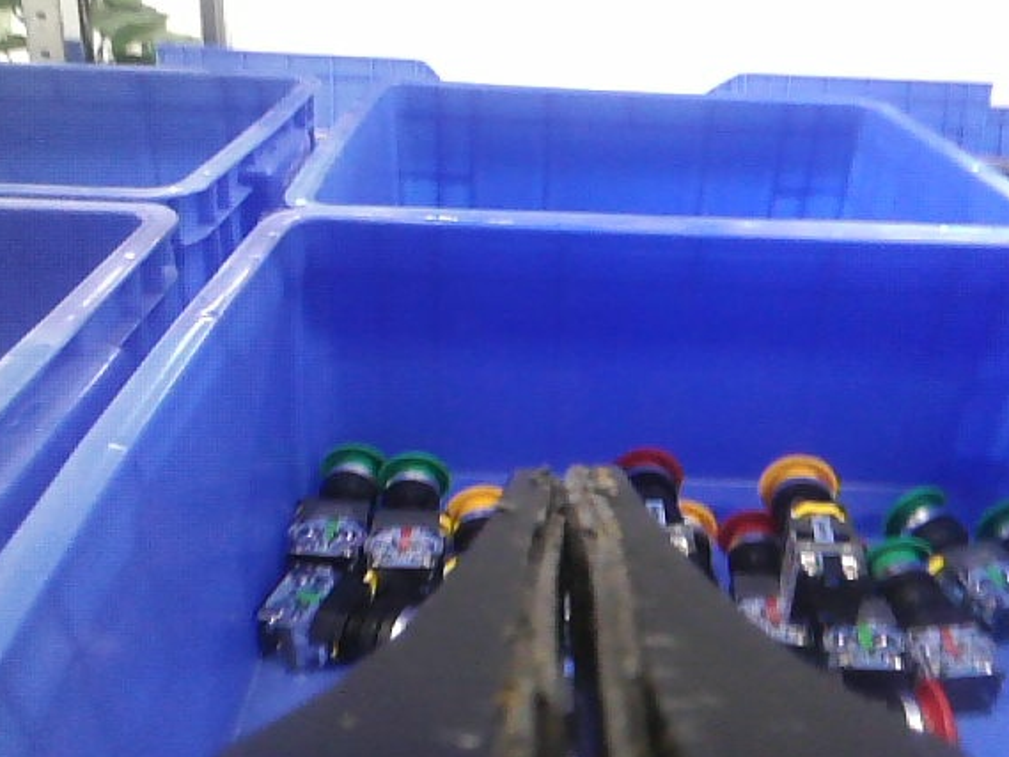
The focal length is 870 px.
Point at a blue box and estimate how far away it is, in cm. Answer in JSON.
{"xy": [424, 146], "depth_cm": 70.9}
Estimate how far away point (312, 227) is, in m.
0.425
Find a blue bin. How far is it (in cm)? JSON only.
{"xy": [956, 362], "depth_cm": 46.7}
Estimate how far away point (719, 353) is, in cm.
46.2
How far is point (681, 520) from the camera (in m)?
0.404
